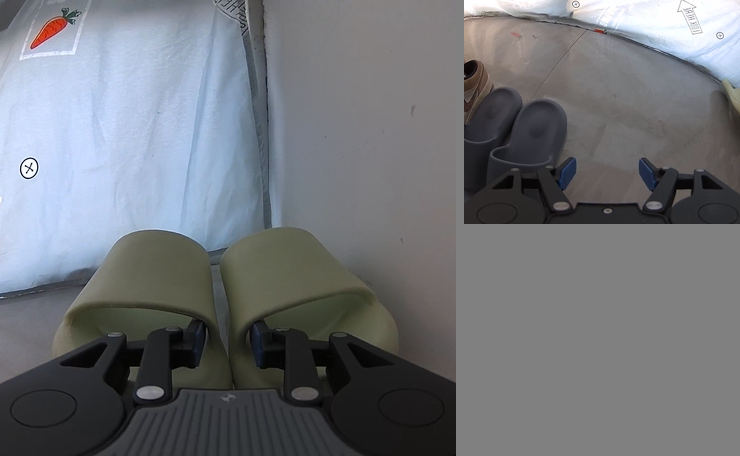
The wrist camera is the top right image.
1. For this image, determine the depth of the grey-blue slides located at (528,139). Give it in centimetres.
24.6 cm
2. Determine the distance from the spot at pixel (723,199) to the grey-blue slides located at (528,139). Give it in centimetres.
26.9 cm
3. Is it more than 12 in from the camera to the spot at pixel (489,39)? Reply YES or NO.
YES
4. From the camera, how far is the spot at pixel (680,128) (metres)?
0.360 m
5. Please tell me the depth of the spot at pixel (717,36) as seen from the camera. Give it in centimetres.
41.2 cm
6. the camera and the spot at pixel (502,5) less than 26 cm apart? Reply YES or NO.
NO
